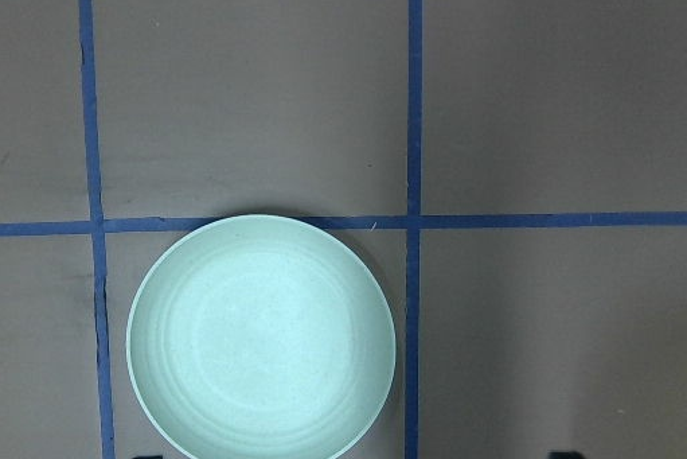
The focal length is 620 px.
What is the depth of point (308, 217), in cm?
47.3
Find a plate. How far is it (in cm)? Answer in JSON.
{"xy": [261, 345], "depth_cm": 48.3}
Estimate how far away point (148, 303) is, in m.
0.47
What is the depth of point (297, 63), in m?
0.46
